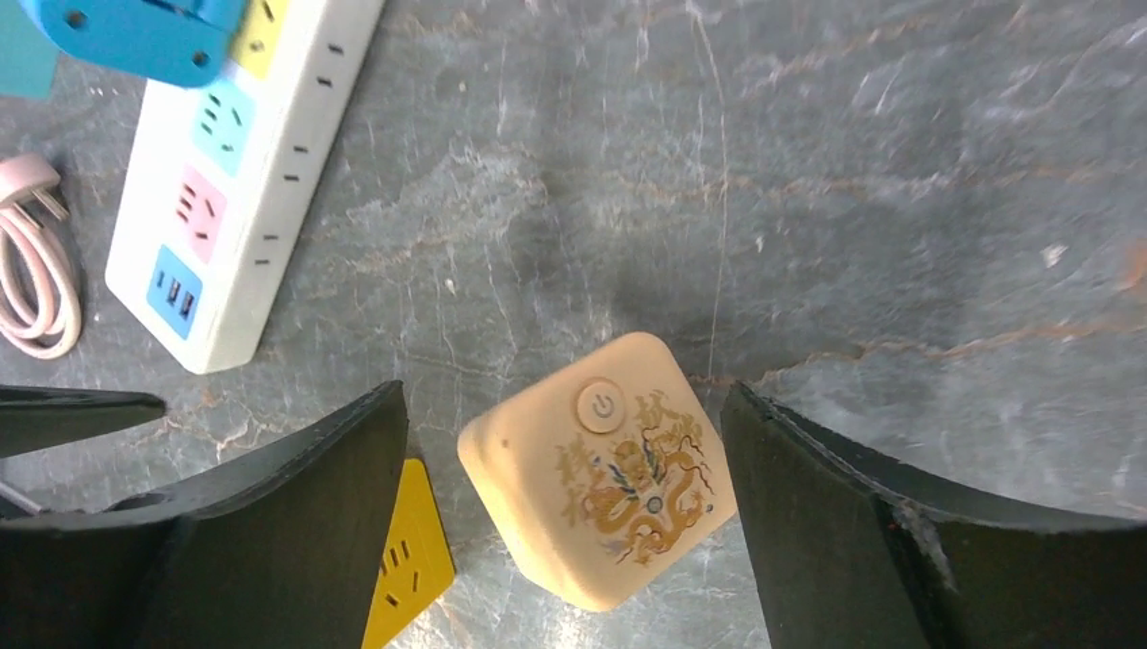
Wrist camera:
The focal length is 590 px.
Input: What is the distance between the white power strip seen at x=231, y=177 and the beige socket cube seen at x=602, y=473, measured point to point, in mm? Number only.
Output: 194
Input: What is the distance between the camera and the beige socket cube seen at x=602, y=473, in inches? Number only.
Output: 5.6
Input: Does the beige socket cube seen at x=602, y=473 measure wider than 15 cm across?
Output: No
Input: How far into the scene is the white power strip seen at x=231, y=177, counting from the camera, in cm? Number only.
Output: 23.3
